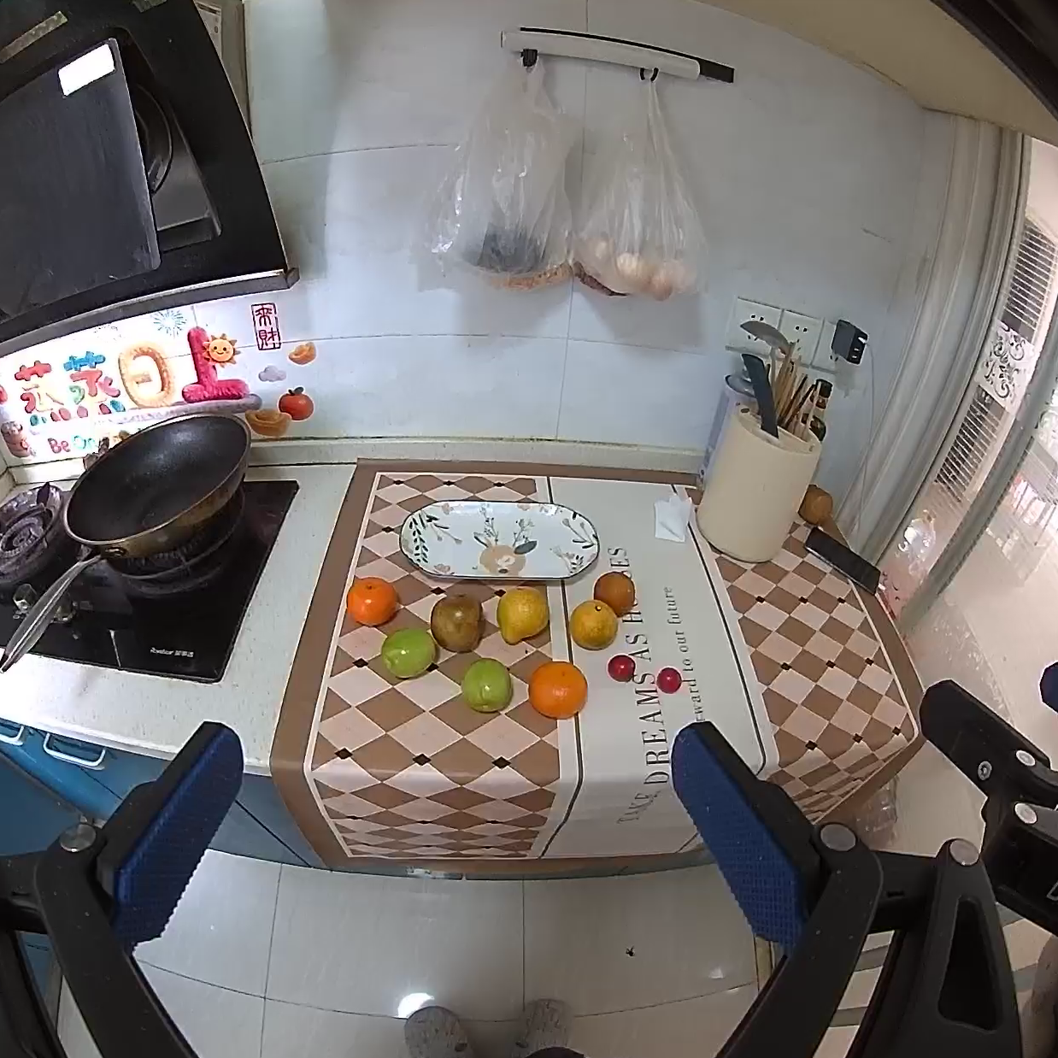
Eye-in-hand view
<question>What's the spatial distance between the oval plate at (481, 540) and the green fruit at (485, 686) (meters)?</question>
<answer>0.26 m</answer>
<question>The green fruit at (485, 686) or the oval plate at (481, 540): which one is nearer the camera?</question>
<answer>The green fruit</answer>
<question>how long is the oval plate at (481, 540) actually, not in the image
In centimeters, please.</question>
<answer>28 cm</answer>
